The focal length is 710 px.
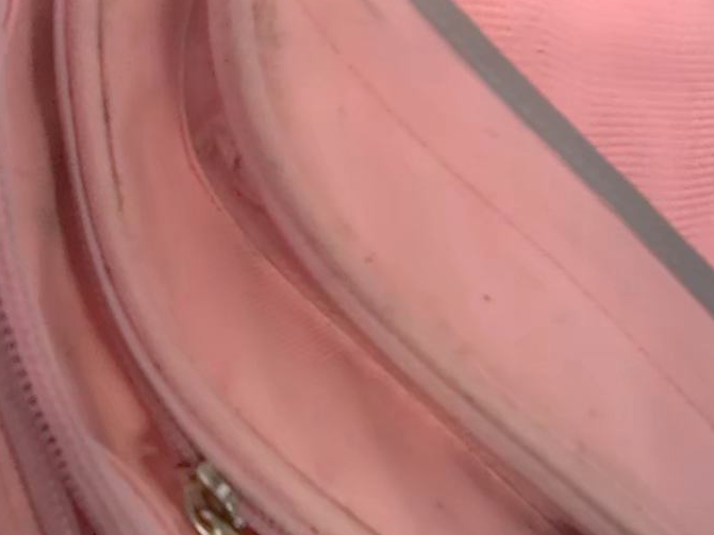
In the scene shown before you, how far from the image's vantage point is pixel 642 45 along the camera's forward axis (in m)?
0.187

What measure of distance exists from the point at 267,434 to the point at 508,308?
0.143ft

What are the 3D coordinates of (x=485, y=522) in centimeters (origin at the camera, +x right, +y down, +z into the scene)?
(1.7, 3.6, 12.4)

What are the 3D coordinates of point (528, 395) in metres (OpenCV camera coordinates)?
(0.023, 0.018, 0.126)

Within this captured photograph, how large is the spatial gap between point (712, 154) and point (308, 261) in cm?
12.4

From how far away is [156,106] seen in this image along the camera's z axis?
0.100m

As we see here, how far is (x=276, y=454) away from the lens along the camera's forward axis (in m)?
0.106

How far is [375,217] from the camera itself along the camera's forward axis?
0.112 meters

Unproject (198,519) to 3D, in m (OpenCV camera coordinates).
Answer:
(-0.023, 0.034, 0.103)

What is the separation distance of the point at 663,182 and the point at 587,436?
0.068 meters

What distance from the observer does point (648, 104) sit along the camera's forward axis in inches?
7.20

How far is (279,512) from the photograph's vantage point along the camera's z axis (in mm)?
106

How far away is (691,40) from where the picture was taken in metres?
0.201

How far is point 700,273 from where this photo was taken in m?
0.178

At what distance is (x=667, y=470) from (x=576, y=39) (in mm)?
78

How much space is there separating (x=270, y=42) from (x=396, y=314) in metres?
0.041

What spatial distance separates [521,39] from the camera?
0.152 m
